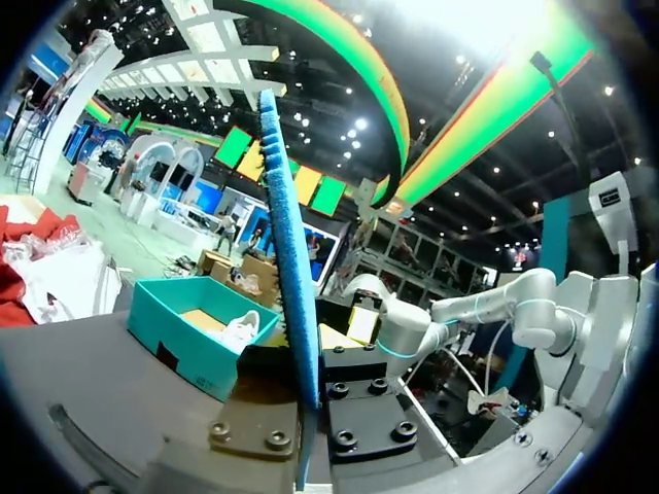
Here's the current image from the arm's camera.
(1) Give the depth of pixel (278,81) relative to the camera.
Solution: 5.05 metres
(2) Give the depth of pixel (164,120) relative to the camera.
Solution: 6.97 metres
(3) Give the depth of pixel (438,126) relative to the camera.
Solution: 4.58 metres
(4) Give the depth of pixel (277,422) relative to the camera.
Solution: 0.05 metres
